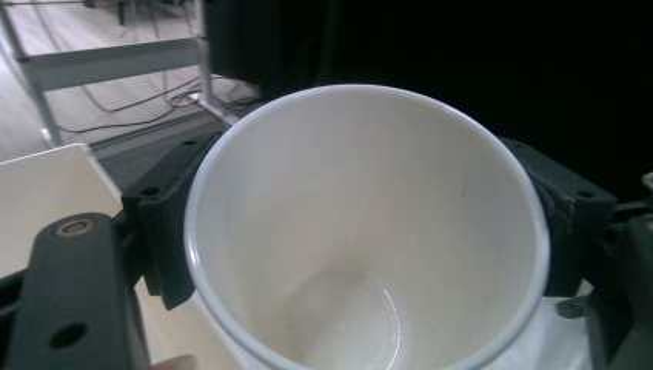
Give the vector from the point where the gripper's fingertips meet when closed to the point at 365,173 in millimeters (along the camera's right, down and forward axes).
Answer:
(9, 0, 13)

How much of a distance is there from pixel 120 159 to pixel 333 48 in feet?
3.494

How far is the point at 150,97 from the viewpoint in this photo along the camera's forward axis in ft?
6.246

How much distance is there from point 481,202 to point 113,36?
120.45 inches

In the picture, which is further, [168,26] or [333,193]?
[168,26]

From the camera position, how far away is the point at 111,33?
2474mm

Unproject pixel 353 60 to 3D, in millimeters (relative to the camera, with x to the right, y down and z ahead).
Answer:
(120, -554, 1490)

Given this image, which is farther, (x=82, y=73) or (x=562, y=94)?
(x=82, y=73)

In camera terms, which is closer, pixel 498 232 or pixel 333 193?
pixel 498 232

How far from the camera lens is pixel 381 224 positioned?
0.424 feet

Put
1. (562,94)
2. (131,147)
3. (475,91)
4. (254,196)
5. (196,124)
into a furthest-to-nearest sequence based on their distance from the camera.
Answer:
(196,124)
(131,147)
(475,91)
(562,94)
(254,196)

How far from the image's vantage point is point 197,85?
2055mm

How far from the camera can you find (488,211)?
9.1 centimetres

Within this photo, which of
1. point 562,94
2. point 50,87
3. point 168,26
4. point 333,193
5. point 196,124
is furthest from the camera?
point 168,26

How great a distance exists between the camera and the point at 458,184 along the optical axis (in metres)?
0.100

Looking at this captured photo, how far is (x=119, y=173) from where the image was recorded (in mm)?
1413

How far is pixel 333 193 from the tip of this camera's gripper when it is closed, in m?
0.019

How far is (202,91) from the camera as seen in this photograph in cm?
185.7

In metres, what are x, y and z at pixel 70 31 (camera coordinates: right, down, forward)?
(-1.849, -1.107, 2.390)

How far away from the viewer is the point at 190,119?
1804mm

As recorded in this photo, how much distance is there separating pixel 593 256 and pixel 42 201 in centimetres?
32.1

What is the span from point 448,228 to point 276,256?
0.199 ft

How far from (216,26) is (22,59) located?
2.938 feet

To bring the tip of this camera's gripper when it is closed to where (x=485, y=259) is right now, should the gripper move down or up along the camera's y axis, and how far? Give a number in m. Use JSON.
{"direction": "down", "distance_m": 0.025}

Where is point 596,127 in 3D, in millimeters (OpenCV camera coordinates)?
(686, -147, 842)

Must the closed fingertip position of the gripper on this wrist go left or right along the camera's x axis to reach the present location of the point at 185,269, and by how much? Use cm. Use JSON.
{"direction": "left", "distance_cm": 4.0}

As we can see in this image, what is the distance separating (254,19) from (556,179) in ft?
6.081
